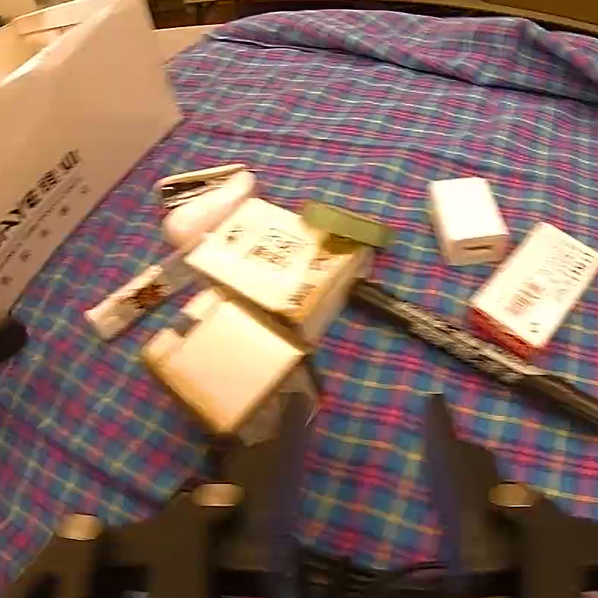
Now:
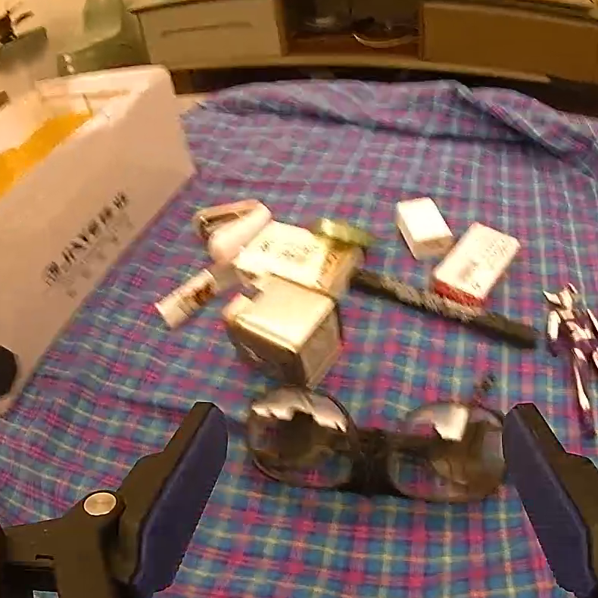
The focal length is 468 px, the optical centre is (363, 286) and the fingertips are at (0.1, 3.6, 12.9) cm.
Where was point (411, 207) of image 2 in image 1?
[452, 191]
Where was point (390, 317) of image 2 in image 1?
[399, 363]
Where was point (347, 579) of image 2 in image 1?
out of view
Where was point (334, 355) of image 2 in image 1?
[306, 418]
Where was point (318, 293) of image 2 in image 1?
[282, 329]
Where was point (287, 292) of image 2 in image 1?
[234, 327]
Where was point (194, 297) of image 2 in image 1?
[134, 301]
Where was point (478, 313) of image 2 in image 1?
[530, 372]
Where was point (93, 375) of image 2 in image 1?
[16, 396]
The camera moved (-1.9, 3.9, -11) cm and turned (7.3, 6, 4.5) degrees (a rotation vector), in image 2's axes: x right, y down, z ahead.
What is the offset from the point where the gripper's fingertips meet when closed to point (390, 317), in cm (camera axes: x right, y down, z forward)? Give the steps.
In image 1: (399, 363)
Lens distortion: small
Corrected for the turn = (399, 363) rotated by (-7.3, -6, -4.5) degrees = (359, 424)
Parallax in y = 424 - 317 = 107 px
Pixels from centre = 424 - 286 = 138 px
Depth = (focal length * move down - pixels from centre * move ahead) / parallax = (468 * 3.9 - 138 * (-11)) / 107 = (1825.2 - (-1518)) / 107 = 3343.2 / 107 = 31.2 cm
Right of the camera = (x - centre x) * depth / focal length = (390 - 363) * 31.2 / 468 = 1.8 cm
Down from the camera = (y - centre y) * depth / focal length = (317 - 286) * 31.2 / 468 = 2.1 cm
Offset = (right, down, depth) - fingertips = (1.8, 2.1, 31.2) - (0.1, 3.6, 12.9) = (1.7, -1.5, 18.3) cm
Between the fingers? no
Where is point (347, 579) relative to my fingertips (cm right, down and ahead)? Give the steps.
In image 1: out of view, so can't triangulate
Depth ≈ 19.0 cm
Right of the camera ≈ -0.8 cm
Down from the camera ≈ 13.9 cm
Offset = (right, down, depth) - fingertips = (-0.8, 13.9, 19.0) - (0.1, 3.6, 12.9) = (-0.9, 10.3, 6.1) cm
Between the fingers? no
